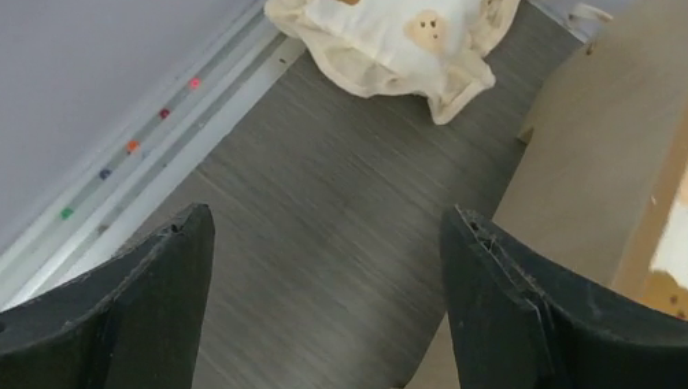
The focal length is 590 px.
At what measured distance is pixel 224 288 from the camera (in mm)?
466

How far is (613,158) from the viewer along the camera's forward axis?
30.3 centimetres

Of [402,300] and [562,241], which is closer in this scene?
[562,241]

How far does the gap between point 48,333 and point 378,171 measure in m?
0.442

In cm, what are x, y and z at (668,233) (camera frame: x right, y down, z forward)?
(18.2, 2.2, 33.3)

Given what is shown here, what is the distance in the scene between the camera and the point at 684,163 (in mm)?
256

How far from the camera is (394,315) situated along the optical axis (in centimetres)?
48.2

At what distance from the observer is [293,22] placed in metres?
0.497

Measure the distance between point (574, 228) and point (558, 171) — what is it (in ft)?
0.257

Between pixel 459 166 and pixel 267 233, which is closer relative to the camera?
pixel 267 233

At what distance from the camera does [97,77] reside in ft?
1.377

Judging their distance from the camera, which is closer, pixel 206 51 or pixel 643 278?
pixel 643 278

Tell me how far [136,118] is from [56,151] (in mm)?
86

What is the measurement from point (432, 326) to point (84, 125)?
0.317 metres

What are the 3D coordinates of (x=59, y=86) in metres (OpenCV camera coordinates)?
(-0.189, -0.071, 0.387)

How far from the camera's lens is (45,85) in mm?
374

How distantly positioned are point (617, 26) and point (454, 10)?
13.0 cm

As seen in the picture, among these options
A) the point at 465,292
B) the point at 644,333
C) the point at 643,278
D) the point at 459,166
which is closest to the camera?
the point at 644,333

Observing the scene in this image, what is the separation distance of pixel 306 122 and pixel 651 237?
318 millimetres

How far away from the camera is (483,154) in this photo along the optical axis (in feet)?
1.730

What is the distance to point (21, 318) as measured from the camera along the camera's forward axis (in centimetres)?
8.1

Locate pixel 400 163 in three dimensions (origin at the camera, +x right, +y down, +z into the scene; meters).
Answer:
(0.049, -0.027, 0.513)

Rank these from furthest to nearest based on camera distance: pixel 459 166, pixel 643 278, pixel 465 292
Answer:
pixel 459 166, pixel 643 278, pixel 465 292
